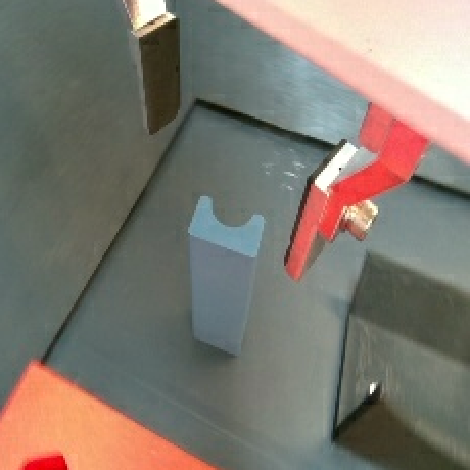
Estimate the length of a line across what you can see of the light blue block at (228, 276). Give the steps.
Actual span ≈ 3.8 cm
Edge pixels: (190, 270), (252, 281)
Apparent span = √((252 − 190)² + (281 − 270)²) = 63 px
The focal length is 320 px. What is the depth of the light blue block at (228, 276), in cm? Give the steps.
Depth = focal length × actual span ÷ apparent span = 320 × 3.8 ÷ 63 = 19.3 cm
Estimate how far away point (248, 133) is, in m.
0.368
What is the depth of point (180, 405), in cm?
23.0
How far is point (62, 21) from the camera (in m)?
0.274
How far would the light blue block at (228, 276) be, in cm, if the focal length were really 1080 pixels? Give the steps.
Depth = focal length × actual span ÷ apparent span = 1080 × 3.8 ÷ 63 = 65.1 cm
